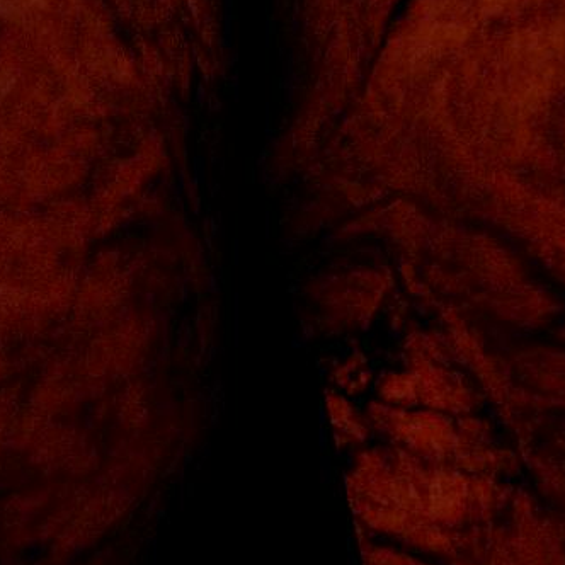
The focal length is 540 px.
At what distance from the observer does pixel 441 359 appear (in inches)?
163

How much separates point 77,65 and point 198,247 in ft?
5.39

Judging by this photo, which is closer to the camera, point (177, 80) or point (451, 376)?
point (177, 80)

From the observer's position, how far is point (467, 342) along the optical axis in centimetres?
400

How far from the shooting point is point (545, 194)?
3.38 metres

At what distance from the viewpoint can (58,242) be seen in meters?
2.51

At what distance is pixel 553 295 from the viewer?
357 cm

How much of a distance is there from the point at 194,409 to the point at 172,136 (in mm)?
2036

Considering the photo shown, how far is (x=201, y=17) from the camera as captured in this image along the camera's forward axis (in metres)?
3.65

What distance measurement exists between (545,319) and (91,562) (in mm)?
3286

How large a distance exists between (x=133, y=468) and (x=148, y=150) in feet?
6.78

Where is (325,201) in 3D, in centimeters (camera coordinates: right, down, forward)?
(34, -71, 472)

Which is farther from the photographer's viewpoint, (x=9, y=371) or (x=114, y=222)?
(x=114, y=222)

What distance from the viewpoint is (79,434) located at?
2.90m

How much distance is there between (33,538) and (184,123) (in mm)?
2576

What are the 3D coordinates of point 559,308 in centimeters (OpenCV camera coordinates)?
(163, 14, 356)

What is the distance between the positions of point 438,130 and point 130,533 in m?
3.62

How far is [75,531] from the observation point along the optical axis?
3258mm

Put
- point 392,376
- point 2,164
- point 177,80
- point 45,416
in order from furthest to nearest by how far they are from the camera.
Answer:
point 392,376 > point 177,80 > point 45,416 > point 2,164

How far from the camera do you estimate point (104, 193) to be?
2.72 m

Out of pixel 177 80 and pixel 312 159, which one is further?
pixel 312 159

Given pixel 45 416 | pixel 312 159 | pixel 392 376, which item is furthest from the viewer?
pixel 312 159

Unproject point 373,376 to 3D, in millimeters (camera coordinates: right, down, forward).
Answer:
(670, 717, 4480)
